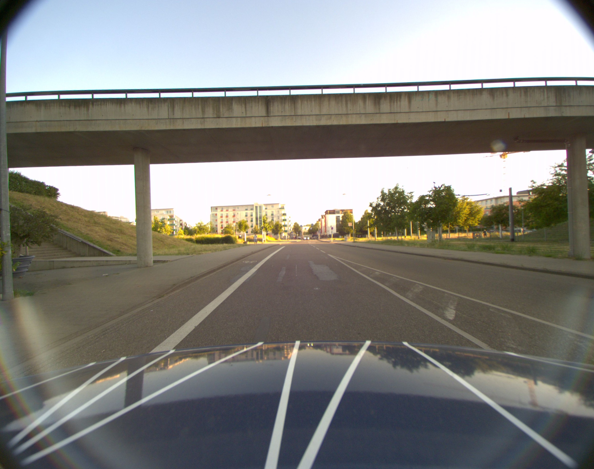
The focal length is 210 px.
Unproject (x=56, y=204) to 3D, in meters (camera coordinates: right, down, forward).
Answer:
(-22.02, -2.97, 19.02)

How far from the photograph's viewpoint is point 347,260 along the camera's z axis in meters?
12.5

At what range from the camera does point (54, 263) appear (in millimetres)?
11231

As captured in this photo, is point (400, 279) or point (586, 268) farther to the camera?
point (586, 268)

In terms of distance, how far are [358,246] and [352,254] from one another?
9.45m

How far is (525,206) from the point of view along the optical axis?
78.7ft

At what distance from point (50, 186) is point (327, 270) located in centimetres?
2773

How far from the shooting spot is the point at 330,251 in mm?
19177

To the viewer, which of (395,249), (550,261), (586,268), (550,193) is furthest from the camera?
(550,193)

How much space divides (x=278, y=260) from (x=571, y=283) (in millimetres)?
11908

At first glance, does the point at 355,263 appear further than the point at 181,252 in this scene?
No

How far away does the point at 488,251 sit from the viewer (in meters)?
14.2

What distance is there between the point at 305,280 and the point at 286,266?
3377 mm

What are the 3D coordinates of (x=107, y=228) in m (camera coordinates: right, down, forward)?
(-18.09, -0.75, 19.77)

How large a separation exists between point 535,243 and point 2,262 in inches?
1363

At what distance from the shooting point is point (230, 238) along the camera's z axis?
34937mm

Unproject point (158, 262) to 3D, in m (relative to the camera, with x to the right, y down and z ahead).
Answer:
(-7.89, 1.42, 11.76)

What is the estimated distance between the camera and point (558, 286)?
618cm

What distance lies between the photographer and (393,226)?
26845mm

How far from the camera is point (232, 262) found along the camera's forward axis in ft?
38.5

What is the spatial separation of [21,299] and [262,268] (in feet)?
23.3

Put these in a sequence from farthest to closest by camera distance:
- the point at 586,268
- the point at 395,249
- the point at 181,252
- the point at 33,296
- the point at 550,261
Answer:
the point at 395,249
the point at 181,252
the point at 550,261
the point at 586,268
the point at 33,296

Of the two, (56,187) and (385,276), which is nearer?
(385,276)
